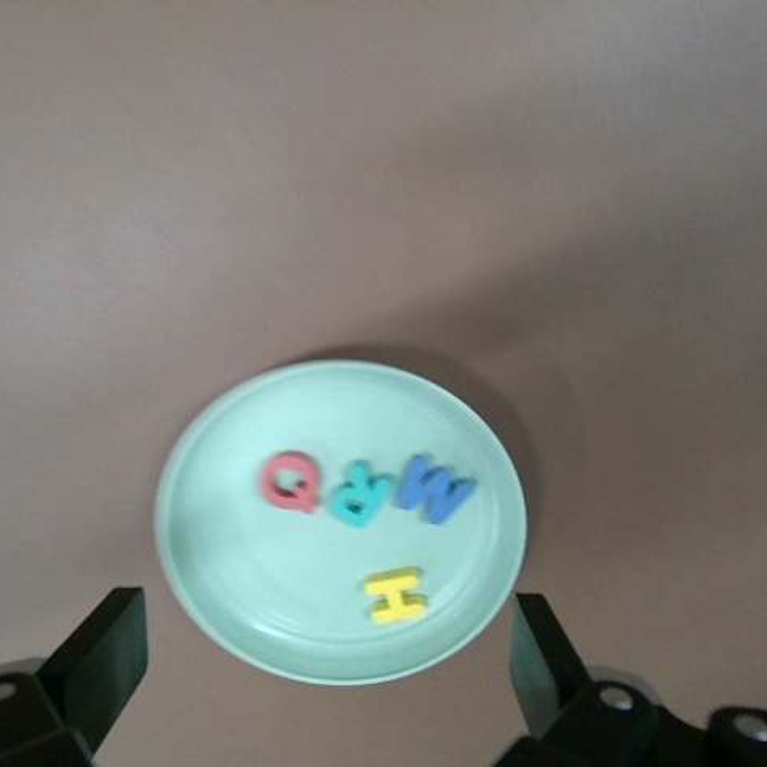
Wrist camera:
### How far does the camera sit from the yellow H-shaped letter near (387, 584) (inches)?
14.4 inches.

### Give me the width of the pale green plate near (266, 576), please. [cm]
20.0 centimeters.

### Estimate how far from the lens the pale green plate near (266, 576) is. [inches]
14.7 inches.

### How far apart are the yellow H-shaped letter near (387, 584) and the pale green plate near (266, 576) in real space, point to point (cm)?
7.3 centimeters.

